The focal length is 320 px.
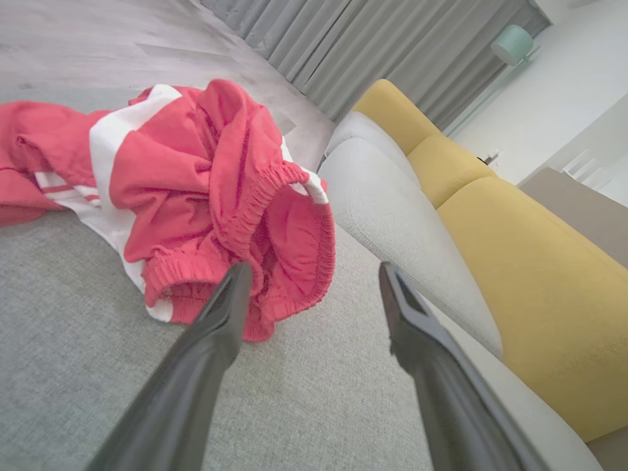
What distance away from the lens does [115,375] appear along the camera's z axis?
15.1 cm

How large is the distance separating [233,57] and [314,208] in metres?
2.78

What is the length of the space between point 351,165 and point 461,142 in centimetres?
233.4

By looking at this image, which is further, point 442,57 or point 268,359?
point 442,57

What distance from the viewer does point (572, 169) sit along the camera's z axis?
1.68 metres

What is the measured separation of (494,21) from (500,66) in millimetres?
426

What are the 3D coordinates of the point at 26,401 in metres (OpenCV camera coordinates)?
(-0.120, 0.069, 0.125)

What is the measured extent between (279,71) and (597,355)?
366.4 centimetres

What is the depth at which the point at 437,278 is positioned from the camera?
729 millimetres

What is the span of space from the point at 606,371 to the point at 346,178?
78.2cm

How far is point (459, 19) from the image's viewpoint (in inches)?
124.54

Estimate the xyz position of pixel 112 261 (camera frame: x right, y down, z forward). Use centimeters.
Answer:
(-12.1, 1.6, 18.8)

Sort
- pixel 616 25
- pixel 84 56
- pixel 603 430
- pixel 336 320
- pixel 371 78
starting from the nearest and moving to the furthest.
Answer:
pixel 336 320
pixel 603 430
pixel 84 56
pixel 616 25
pixel 371 78

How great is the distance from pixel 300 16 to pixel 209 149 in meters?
3.77

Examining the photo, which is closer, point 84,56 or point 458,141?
point 84,56

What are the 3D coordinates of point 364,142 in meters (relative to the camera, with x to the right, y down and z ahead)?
(0.236, -0.430, 1.504)

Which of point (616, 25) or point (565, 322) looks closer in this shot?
point (565, 322)

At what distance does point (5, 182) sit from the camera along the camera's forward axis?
0.512 feet

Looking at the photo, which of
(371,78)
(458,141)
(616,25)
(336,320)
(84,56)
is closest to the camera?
(336,320)

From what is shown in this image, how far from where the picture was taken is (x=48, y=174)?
0.597ft

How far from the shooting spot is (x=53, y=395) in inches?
5.16

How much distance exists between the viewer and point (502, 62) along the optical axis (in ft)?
10.77

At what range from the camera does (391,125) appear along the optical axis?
109.83 inches
